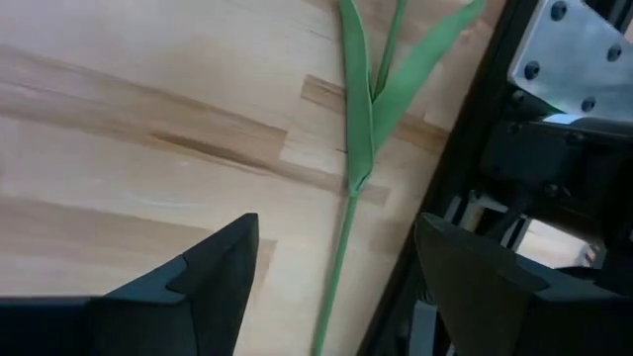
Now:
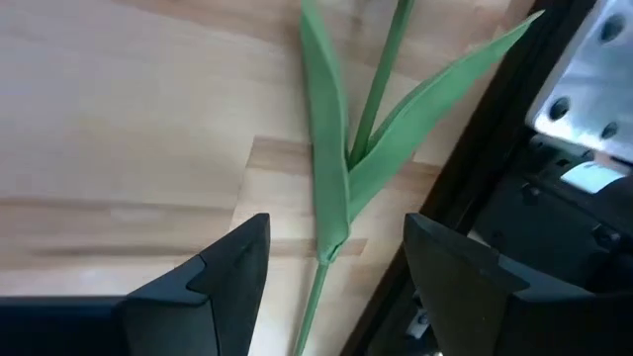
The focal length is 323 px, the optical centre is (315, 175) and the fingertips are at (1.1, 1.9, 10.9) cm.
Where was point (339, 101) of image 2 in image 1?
[365, 43]
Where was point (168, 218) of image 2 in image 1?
[241, 128]
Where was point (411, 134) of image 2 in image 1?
[415, 75]
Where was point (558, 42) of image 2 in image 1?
[521, 19]
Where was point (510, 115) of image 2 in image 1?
[496, 78]
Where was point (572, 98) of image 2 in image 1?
[539, 62]
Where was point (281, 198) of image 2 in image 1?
[322, 129]
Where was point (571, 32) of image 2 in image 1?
[530, 12]
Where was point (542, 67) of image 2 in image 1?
[513, 38]
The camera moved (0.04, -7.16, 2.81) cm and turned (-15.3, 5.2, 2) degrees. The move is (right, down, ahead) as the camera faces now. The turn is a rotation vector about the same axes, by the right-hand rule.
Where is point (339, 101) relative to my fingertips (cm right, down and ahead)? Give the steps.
In image 1: (365, 43)
Lens distortion: small
Without the rotation = (365, 43) rotated by (15.3, -5.2, -2) degrees = (334, -72)
Shift in y = -72 - 101 = -173 px
Pixels from centre = -72 - 175 = -247 px
Depth = (focal length × move down - pixels from centre × move ahead) / shift = (323 × (-7.16) - (-247) × 2.81) / (-173) = (-2312.68 - (-694.07)) / (-173) = -1618.61 / (-173) = 9.4 cm
Right of the camera = (x - centre x) × depth / focal length = (339 - 315) × 9.4 / 323 = 0.7 cm
Down from the camera = (y - centre y) × depth / focal length = (101 - 175) × 9.4 / 323 = -2.2 cm
Offset = (right, down, depth) - fingertips = (0.7, -2.2, 9.4) - (1.1, 1.9, 10.9) = (-0.4, -4.1, -1.5) cm
Between the fingers? no
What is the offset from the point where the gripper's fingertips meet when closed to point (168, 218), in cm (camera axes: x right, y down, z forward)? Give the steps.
In image 1: (241, 128)
Lens distortion: small
Without the rotation = (241, 128) rotated by (15.3, -5.2, -2) degrees = (199, 35)
Shift in y = 35 - 218 = -183 px
Pixels from centre = 35 - 175 = -140 px
Depth = (focal length × move down - pixels from centre × move ahead) / shift = (323 × (-7.16) - (-140) × 2.81) / (-183) = (-2312.68 - (-393.4)) / (-183) = -1919.28 / (-183) = 10.5 cm
Right of the camera = (x - centre x) × depth / focal length = (168 - 315) × 10.5 / 323 = -4.8 cm
Down from the camera = (y - centre y) × depth / focal length = (218 - 175) × 10.5 / 323 = 1.4 cm
Offset = (right, down, depth) - fingertips = (-4.8, 1.4, 10.5) - (1.1, 1.9, 10.9) = (-5.9, -0.5, -0.4) cm
Between the fingers? no
